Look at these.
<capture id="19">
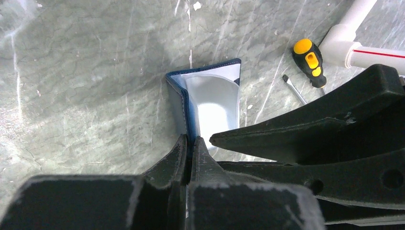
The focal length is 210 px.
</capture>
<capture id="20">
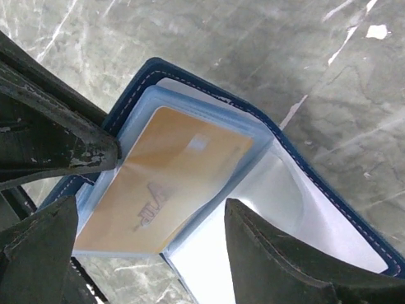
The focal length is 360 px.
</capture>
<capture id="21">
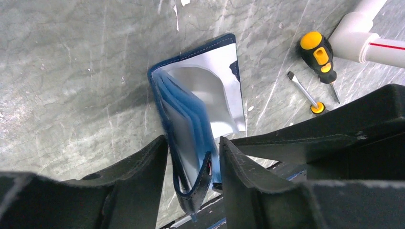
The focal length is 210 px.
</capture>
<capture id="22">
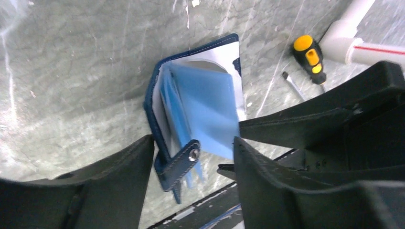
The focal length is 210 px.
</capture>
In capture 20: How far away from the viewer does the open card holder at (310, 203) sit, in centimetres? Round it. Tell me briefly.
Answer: I'd estimate 17cm.
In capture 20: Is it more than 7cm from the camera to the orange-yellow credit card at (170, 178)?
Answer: Yes
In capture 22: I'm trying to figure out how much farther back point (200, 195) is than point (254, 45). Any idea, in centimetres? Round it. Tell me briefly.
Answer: By about 7cm.
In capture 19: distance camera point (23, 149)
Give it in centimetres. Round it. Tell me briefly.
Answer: The depth is 16cm.
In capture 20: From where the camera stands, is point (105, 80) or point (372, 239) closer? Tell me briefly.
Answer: I'd say point (372, 239).
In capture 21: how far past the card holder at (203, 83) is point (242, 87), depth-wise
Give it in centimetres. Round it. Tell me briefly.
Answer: 4cm behind.
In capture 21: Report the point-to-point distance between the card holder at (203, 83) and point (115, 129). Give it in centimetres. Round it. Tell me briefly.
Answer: It comes to 9cm.
